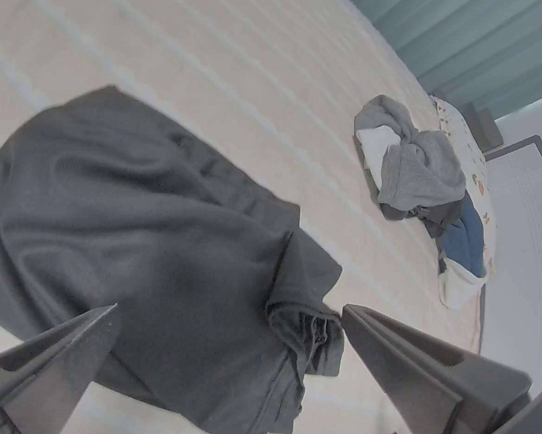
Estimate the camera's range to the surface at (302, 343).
7.8 inches
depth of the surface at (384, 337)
2.9 inches
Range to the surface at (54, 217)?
3.9 inches
